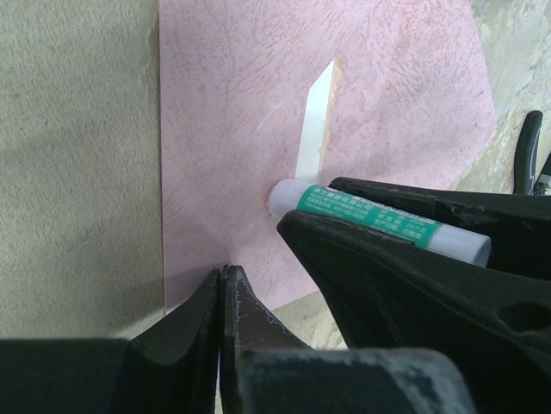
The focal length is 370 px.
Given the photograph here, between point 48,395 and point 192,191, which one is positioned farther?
point 192,191

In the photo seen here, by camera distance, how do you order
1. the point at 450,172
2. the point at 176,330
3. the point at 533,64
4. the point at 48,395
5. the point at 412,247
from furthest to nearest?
the point at 533,64, the point at 450,172, the point at 412,247, the point at 176,330, the point at 48,395

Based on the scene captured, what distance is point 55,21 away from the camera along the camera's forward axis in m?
0.085

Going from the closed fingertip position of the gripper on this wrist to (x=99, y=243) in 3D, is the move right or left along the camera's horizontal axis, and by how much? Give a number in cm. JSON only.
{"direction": "left", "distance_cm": 3.6}

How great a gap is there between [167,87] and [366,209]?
73 millimetres

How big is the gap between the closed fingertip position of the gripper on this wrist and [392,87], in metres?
0.115

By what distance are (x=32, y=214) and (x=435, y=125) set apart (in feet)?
0.674

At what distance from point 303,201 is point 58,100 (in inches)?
3.32

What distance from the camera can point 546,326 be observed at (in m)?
0.077

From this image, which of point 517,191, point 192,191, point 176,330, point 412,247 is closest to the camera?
point 176,330

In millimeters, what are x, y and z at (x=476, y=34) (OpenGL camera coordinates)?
(109, 94, -210)

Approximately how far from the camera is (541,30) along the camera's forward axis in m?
0.266

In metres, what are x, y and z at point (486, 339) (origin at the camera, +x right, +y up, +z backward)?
(0.046, -0.029, -0.083)

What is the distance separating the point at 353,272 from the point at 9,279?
0.102 m

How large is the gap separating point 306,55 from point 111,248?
98 mm

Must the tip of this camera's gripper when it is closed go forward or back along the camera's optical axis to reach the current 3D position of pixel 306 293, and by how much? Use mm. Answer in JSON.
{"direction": "forward", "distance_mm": 51}

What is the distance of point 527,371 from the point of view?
0.257ft

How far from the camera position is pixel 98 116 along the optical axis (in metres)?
0.099

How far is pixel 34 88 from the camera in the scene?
0.087 metres

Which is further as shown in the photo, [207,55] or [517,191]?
[517,191]

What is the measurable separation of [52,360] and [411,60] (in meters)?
0.191

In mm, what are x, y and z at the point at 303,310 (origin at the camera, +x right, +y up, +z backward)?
(15, -56, -203)

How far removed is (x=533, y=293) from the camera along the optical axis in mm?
81

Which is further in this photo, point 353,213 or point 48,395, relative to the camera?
point 353,213

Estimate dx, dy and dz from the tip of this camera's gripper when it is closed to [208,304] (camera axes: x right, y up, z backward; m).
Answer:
(0.002, -0.001, 0.049)

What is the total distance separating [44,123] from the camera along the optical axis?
91 mm

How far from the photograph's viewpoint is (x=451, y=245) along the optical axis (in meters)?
0.106
